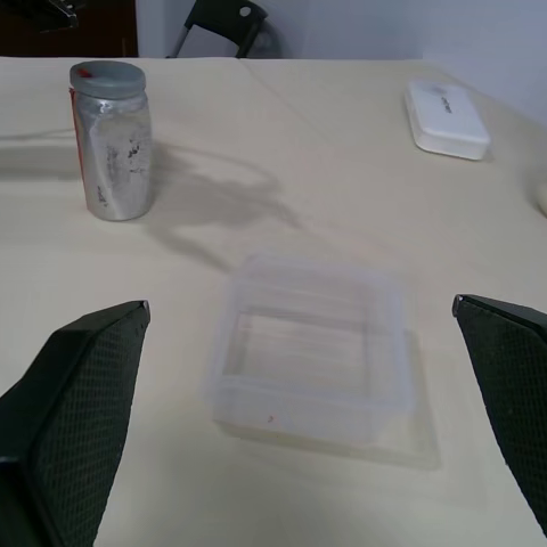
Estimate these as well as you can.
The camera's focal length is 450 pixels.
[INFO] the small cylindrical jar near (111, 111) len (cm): 12
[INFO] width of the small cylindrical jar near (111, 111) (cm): 5
